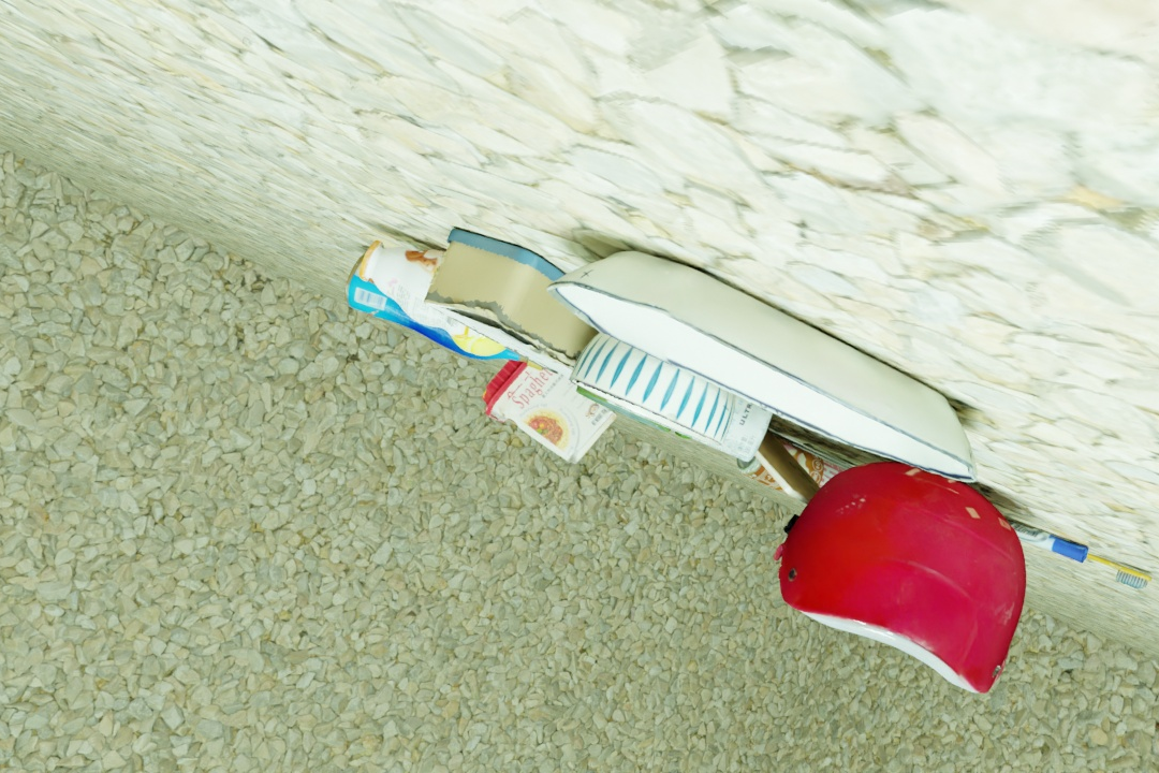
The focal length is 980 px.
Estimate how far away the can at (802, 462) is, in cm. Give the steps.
Opposite edges: (760, 444), (831, 478)
Actual size ≈ 9.1 cm
Apparent size = √((831 - 760)² + (478 - 444)²) = 79 px
Distance = focal length · actual size / apparent size = 980 · 9.1 / 79 = 112.9 cm
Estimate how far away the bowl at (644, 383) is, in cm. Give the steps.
Opposite edges: (578, 356), (729, 423)
Actual size ≈ 11.4 cm
Apparent size = √((729 - 578)² + (423 - 356)²) = 165 px
Distance = focal length · actual size / apparent size = 980 · 11.4 / 165 = 67.7 cm
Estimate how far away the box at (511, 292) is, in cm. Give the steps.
Opposite edges: (441, 258), (591, 340)
Actual size ≈ 12.5 cm
Apparent size = √((591 - 441)² + (340 - 258)²) = 171 px
Distance = focal length · actual size / apparent size = 980 · 12.5 / 171 = 71.6 cm
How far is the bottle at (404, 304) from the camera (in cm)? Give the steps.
Opposite edges: (348, 282), (521, 358)
Actual size ≈ 19.9 cm
Apparent size = √((521 - 348)² + (358 - 282)²) = 189 px
Distance = focal length · actual size / apparent size = 980 · 19.9 / 189 = 103.2 cm
